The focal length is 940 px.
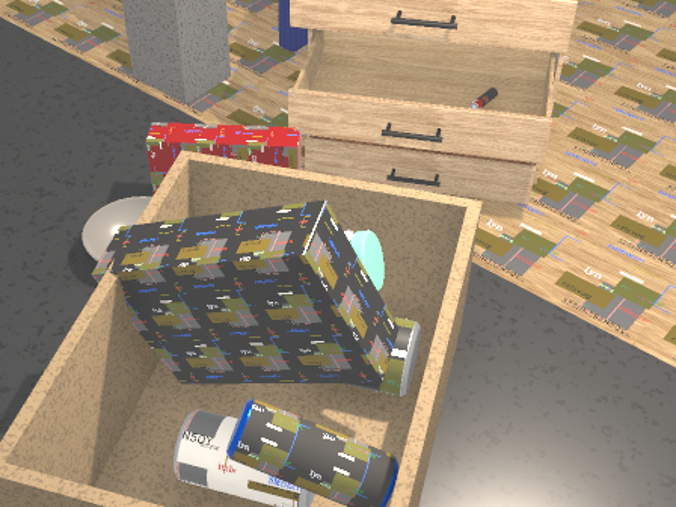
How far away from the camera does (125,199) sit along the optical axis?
1095 mm

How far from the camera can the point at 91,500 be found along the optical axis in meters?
0.642

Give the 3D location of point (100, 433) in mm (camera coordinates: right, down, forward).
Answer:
(-215, 164, 832)

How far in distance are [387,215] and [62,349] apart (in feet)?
1.112

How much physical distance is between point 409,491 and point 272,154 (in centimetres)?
52.0

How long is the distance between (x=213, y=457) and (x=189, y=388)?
140mm

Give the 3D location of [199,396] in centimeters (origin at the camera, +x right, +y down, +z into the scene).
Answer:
(-13.7, 14.2, 92.2)

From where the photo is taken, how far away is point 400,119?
5.931ft

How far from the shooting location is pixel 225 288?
77.6cm

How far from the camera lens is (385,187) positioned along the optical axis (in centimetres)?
90.2

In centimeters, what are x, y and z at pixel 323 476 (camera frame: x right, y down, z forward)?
(-1.1, 17.7, 74.3)

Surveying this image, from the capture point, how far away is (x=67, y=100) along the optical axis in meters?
1.302

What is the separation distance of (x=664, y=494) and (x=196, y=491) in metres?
0.419

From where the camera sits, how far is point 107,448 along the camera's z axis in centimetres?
85.7

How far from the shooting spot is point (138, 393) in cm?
90.9

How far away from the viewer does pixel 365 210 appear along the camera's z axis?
0.916m
